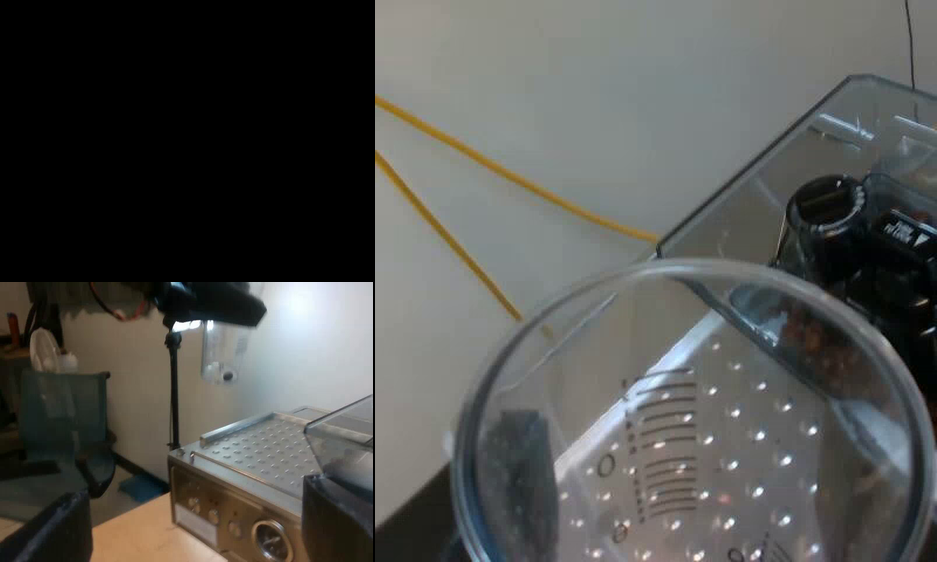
[request] Find the depth of the surface at (58, 325). In metres, please. Just the number.
[reply] 2.80
[request] Which one is closer up, the chair @ (64, 428) or the thin black stand @ (173, 393)?
[reply] thin black stand
[request] Looking at this photo, is the coffee machine @ (256, 451) or the surface at (358, 355) farther from where the picture was taken?
[reply] surface at (358, 355)
[request] please estimate depth for the surface at (243, 551)
In metres, please. Just the number.
[reply] 0.36
[request] ok so the surface at (282, 400) and the surface at (106, 332), which one is further away from the camera in this shot
[reply] surface at (106, 332)
[request] dist the thin black stand @ (173, 393) to the coffee machine @ (256, 451) in metres? Just the number.
[reply] 0.93
